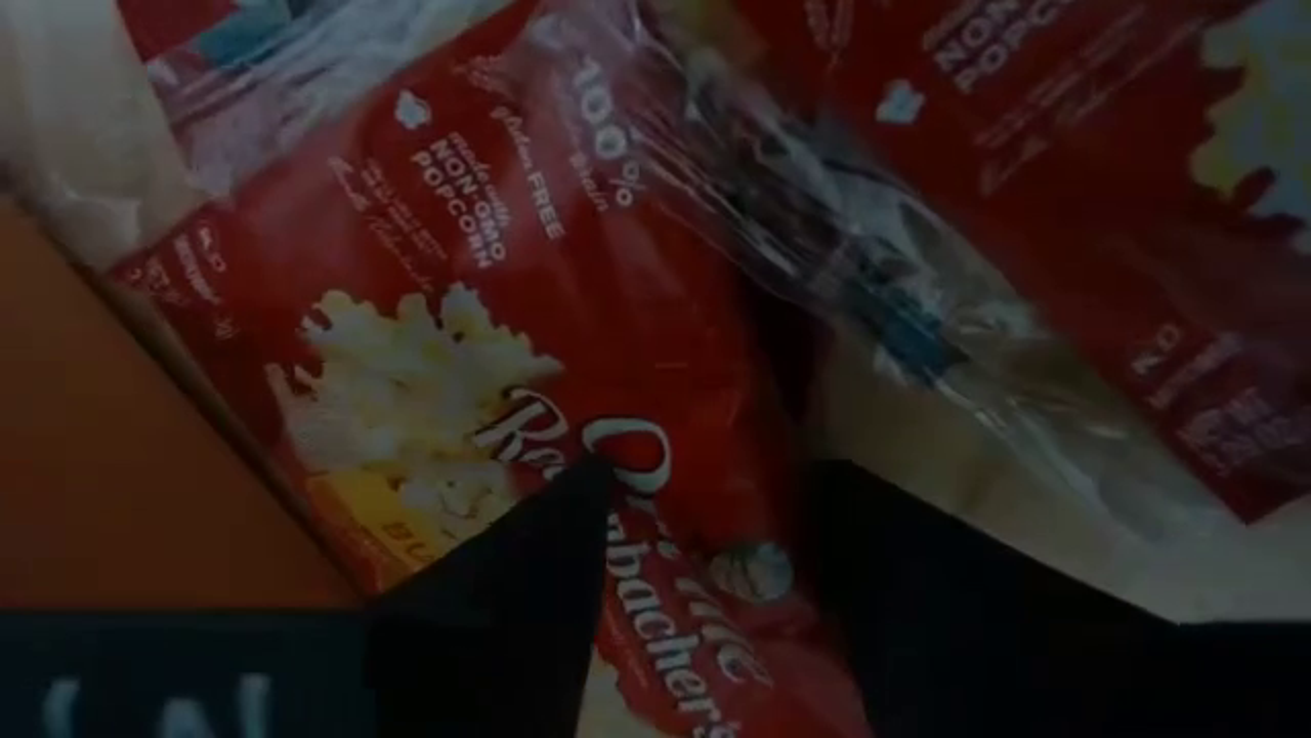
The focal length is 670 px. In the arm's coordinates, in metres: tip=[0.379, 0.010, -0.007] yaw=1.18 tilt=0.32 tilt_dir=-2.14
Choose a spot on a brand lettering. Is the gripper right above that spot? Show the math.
Brand lettering: pixel (642, 589)
Going straight down, the gripper lands at: (721, 491)
Gap right in the picture: about -0.011 m
Gap up in the picture: about -0.016 m
Picture right, in the arm's axes = (cos(yaw), sin(yaw)) = (cos(1.18), sin(1.18)) = (0.381, 0.925)
Picture up, in the arm's axes = (-sin(yaw), cos(yaw)) = (-0.925, 0.381)
Move = gap right * picture right + gap up * picture up = -0.011 * (0.381, 0.925) + (-0.016) * (-0.925, 0.381) = (0.011, -0.016) m
Target = tip + move = (0.379, 0.010) + (0.011, -0.016) = (0.390, -0.006) m
Length of the move = sqrt(0.011^2 + (-0.016)^2) = 0.019 m
Lined up (within 0.02 m)? 0.019 < 0.02, so yes
